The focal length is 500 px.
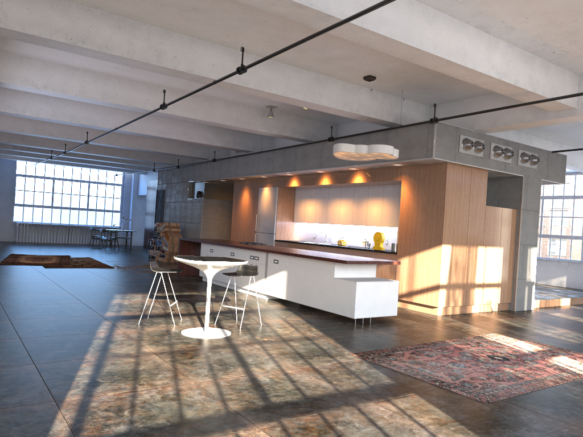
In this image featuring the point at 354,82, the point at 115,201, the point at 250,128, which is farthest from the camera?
the point at 115,201

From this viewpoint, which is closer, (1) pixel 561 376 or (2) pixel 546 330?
(1) pixel 561 376

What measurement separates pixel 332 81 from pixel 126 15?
3.44m

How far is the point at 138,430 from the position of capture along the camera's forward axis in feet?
11.0

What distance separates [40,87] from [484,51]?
710cm

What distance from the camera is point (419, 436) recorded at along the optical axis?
354 cm

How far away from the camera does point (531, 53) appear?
6862 mm

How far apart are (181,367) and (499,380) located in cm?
314

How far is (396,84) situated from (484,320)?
4347 millimetres

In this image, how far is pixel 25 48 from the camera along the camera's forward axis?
7.95 m

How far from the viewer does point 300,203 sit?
13440mm

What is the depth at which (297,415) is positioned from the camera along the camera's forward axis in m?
3.80

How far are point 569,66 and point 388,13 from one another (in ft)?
11.5

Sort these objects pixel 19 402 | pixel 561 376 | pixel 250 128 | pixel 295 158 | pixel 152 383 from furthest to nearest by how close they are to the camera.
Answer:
pixel 295 158, pixel 250 128, pixel 561 376, pixel 152 383, pixel 19 402

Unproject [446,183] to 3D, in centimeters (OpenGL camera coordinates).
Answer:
(234, 81, -885)

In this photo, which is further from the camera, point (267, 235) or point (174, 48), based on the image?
point (267, 235)

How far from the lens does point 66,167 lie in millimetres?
23448

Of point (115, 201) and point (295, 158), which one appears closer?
point (295, 158)

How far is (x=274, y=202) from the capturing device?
13.4 metres

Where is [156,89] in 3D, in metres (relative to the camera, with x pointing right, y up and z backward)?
(-3.01, 2.70, -9.67)

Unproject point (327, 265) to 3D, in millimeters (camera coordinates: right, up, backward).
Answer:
(235, -574, -8046)

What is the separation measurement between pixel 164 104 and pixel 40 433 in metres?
6.26

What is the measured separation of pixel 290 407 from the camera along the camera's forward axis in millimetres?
3953
